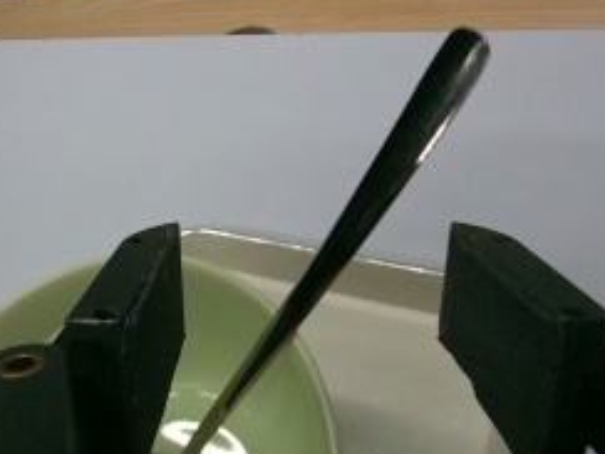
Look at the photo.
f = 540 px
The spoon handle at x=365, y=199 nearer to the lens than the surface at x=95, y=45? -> Yes
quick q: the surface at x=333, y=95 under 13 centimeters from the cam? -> No
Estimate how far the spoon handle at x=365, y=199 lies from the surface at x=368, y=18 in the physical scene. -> 254 millimeters
